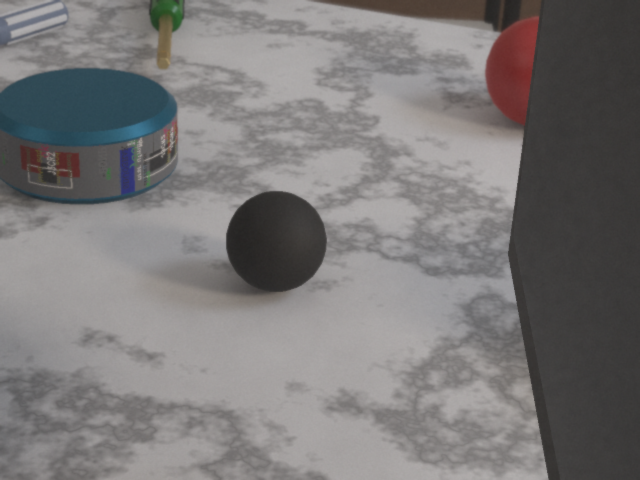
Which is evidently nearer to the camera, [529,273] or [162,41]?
[529,273]

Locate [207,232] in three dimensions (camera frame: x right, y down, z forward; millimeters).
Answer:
(-48, -3, 547)

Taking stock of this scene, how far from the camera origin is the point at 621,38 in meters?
0.234

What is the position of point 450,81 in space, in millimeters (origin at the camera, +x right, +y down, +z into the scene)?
(74, -89, 717)

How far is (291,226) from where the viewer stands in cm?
48.3

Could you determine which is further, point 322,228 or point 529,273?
point 322,228

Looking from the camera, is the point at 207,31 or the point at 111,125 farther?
the point at 207,31

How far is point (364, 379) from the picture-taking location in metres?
0.456

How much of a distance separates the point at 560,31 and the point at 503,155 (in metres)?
0.330

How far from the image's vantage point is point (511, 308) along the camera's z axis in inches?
19.81

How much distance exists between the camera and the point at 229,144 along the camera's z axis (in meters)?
0.629

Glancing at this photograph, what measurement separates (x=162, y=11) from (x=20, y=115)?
21.2cm

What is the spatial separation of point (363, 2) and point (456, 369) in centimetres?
269.0

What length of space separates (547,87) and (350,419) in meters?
0.160

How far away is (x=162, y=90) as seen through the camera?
59.4cm

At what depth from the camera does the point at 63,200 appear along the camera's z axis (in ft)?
1.837

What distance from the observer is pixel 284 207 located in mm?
487

